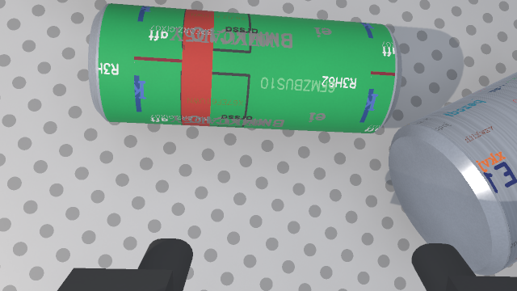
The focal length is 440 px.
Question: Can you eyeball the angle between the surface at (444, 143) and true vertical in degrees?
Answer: 32°

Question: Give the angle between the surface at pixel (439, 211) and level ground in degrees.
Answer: 90°

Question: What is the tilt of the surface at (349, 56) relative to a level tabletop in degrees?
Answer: 0°

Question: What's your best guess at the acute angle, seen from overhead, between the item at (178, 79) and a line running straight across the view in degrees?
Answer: 1°

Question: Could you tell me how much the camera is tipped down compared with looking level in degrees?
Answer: 78°

